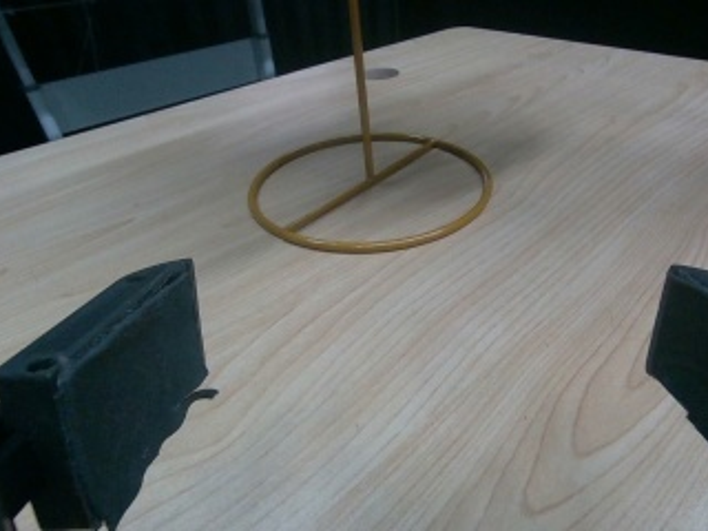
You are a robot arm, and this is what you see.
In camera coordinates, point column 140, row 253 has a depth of 283 millimetres.
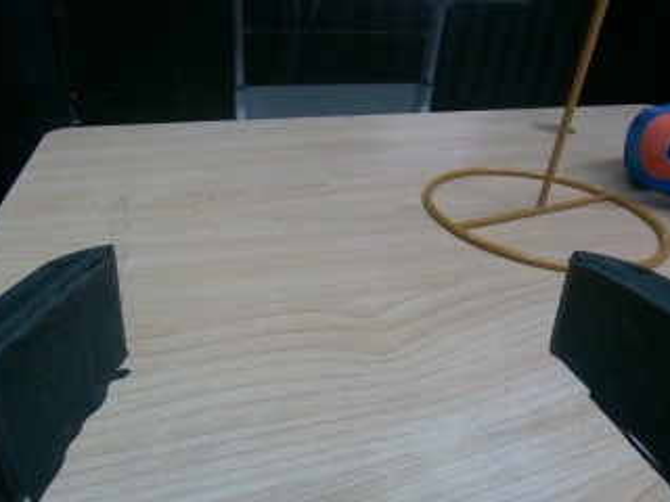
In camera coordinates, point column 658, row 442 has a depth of 74 millimetres.
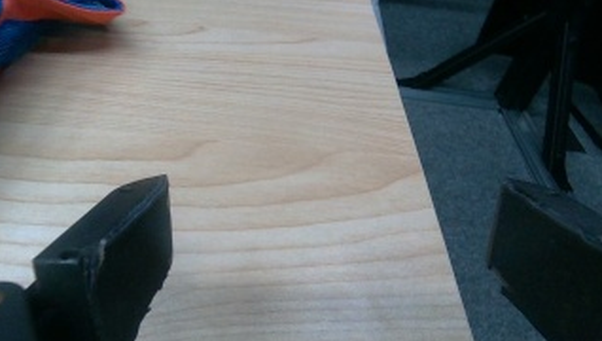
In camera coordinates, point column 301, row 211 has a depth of 153 millimetres.
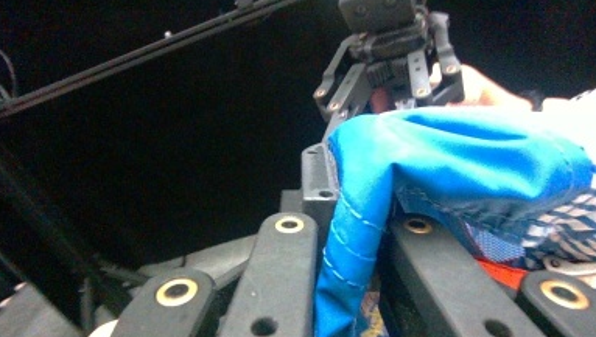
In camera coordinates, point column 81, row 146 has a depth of 1261 millimetres.
